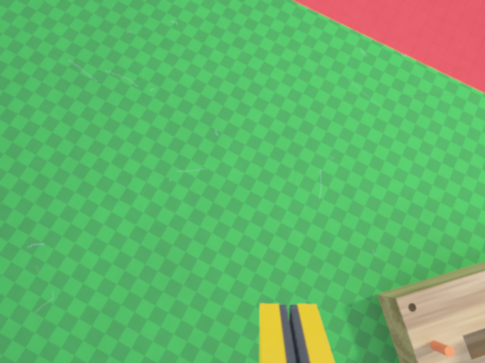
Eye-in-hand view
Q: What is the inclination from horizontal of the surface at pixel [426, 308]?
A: 0 deg
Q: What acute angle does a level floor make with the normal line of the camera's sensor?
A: 76 deg
